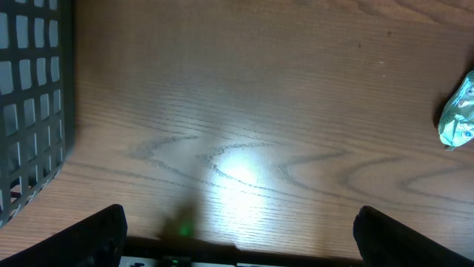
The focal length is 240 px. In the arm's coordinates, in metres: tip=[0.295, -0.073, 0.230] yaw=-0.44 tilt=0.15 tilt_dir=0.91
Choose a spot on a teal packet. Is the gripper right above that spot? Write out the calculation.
Teal packet: pixel (456, 121)
Going straight down, the gripper lands at: (232, 104)
Offset right in the picture ≈ 0.280 m
Offset up in the picture ≈ -0.011 m
Picture right, in the arm's axes = (cos(yaw), sin(yaw)) = (cos(-0.44), sin(-0.44)) = (0.905, -0.426)
Picture up, in the arm's axes = (-sin(yaw), cos(yaw)) = (0.426, 0.905)
Move = offset right × picture right + offset up × picture up = 0.280 × (0.905, -0.426) + (-0.011) × (0.426, 0.905) = (0.249, -0.129) m
New position = tip + move = (0.295, -0.073) + (0.249, -0.129) = (0.544, -0.202) m
Distance to move = √(0.249² + (-0.129)²) = 0.280 m
Lined up (within 0.02 m)? 0.280 ≥ 0.02, so no
